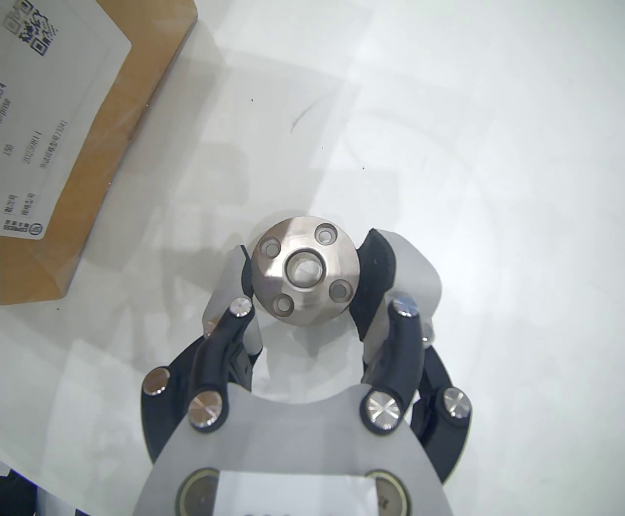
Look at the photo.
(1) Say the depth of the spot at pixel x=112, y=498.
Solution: Around 42.4 centimetres.
